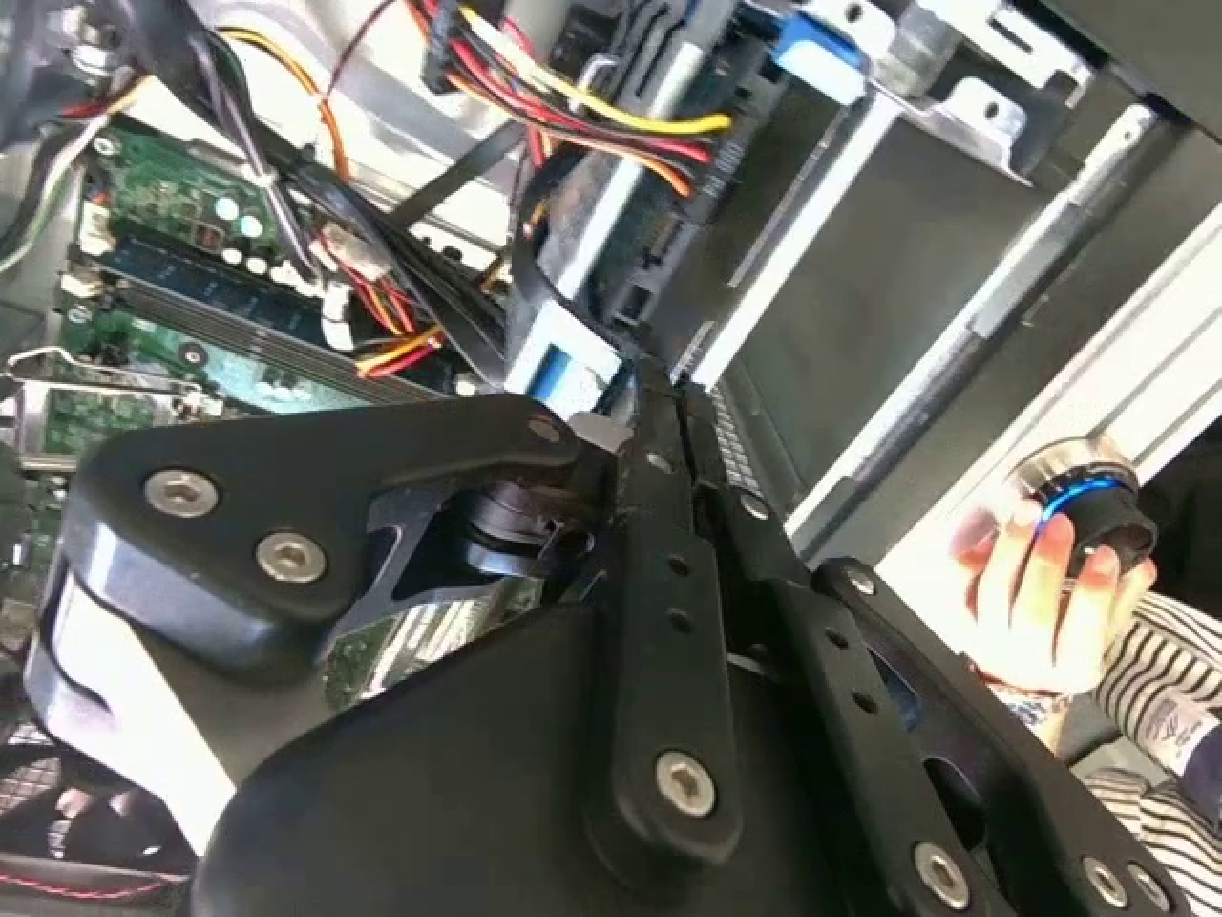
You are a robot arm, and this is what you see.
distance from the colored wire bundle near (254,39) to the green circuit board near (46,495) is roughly 23.7cm
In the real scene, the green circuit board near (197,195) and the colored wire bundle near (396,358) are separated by 10.6cm, point to point.
